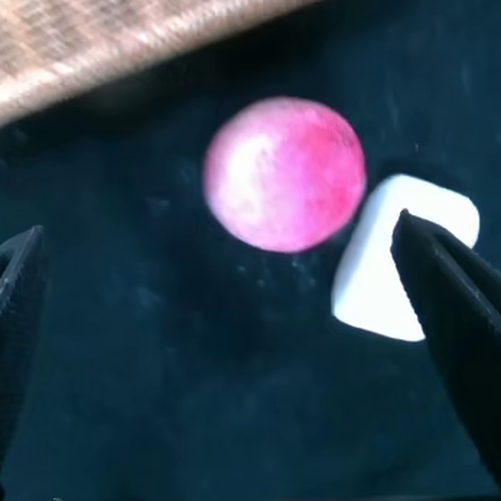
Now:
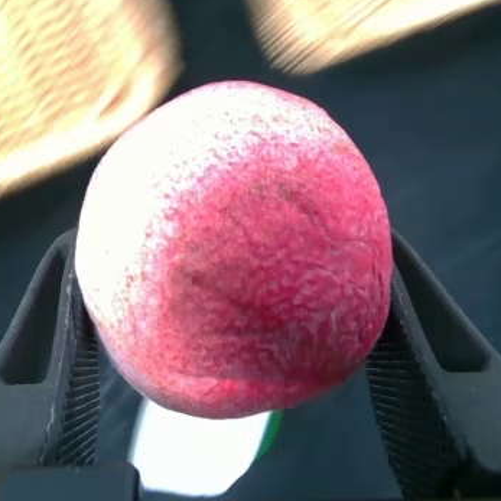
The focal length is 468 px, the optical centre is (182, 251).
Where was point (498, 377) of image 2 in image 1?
on the gripper
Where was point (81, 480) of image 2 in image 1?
on the gripper
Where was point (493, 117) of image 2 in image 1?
out of view
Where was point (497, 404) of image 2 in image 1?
on the gripper
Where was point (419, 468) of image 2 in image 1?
on the gripper
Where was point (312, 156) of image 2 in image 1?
moved
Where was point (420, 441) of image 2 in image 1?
on the gripper
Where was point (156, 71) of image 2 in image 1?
out of view
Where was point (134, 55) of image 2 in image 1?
out of view
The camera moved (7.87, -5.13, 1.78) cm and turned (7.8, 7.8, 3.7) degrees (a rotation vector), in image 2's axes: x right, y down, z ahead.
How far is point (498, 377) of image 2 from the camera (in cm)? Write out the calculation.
In image 1: it moves with the camera, so can't triangulate
Depth ≈ 8.2 cm
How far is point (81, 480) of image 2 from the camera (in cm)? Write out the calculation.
In image 1: it moves with the camera, so can't triangulate
Depth ≈ 6.8 cm
